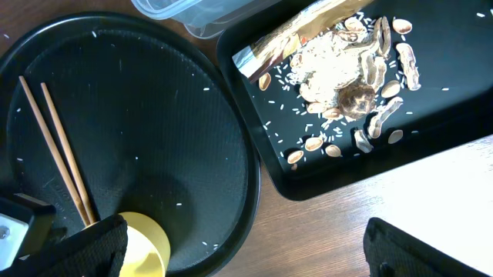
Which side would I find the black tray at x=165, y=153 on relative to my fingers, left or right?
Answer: Left
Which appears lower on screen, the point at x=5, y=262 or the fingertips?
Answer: The point at x=5, y=262
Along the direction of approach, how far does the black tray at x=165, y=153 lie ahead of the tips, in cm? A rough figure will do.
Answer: Approx. 20 centimetres
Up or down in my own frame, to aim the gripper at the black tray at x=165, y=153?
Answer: Down
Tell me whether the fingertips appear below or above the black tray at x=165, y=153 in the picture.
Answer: Below
